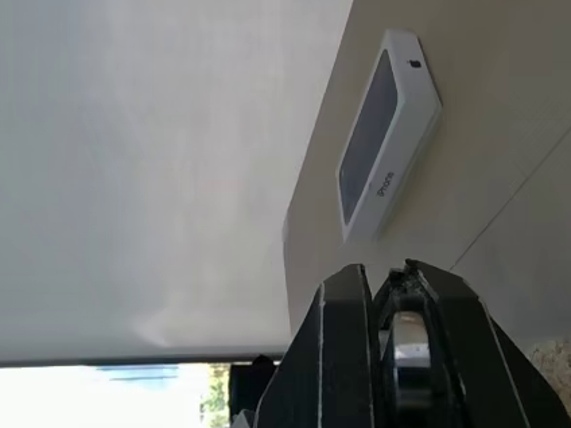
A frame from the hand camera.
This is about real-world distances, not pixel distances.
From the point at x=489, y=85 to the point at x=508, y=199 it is 0.076 m.
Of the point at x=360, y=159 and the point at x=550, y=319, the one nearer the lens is the point at x=550, y=319.
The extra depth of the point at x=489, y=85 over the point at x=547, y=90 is 0.055 m.
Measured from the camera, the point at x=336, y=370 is 0.064 m away.
